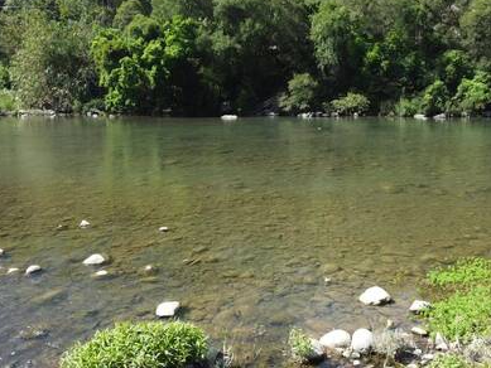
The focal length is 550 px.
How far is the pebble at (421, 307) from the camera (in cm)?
810.9
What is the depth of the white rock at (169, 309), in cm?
820.3
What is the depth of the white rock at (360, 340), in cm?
692.2
